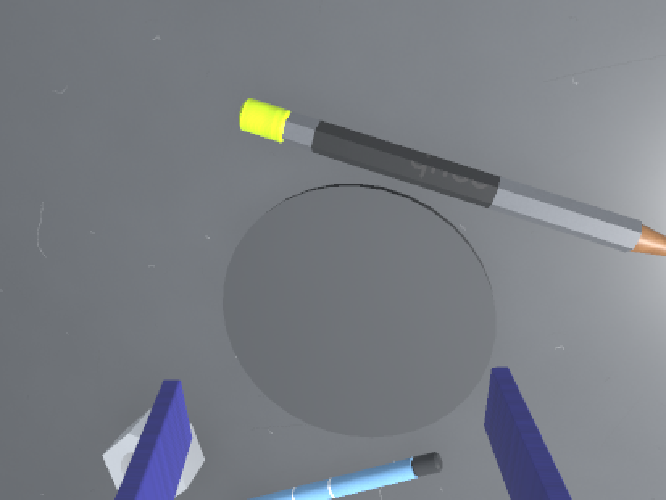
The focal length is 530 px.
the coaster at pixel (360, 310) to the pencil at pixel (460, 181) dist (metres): 0.057
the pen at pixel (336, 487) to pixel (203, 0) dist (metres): 0.180
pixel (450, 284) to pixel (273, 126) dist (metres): 0.076
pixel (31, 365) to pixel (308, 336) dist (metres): 0.128
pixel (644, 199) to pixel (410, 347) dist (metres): 0.087
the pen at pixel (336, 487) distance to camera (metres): 0.208
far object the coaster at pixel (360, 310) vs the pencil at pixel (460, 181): coaster
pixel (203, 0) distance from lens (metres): 0.165
